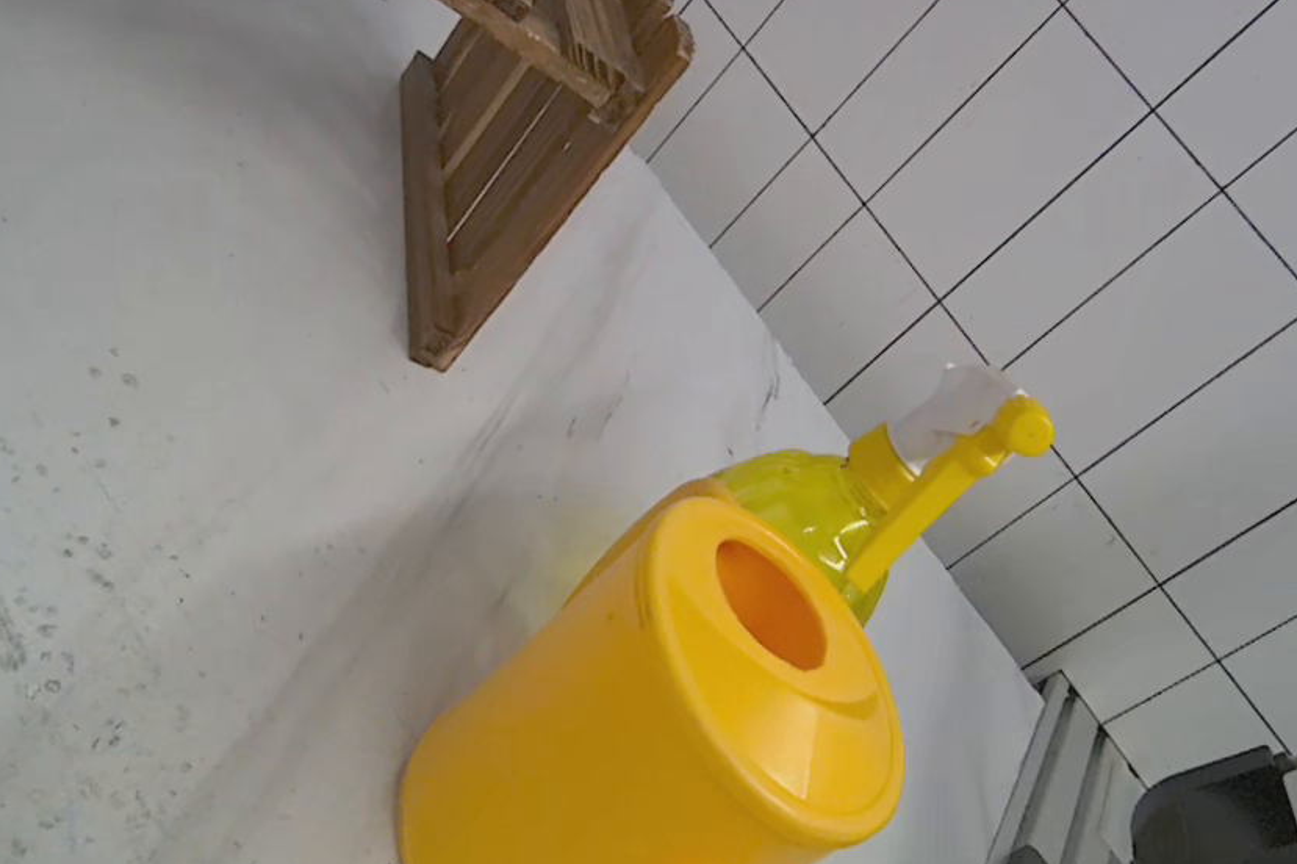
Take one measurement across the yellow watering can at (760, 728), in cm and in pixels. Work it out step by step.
True size ~ 10.4 cm
Edge pixels: (523, 647), (902, 777)
Size in the image = sqrt((902 - 523)**2 + (777 - 647)**2) = 401 px
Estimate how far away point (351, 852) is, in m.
0.296
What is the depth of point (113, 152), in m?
0.389
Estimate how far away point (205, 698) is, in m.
0.292
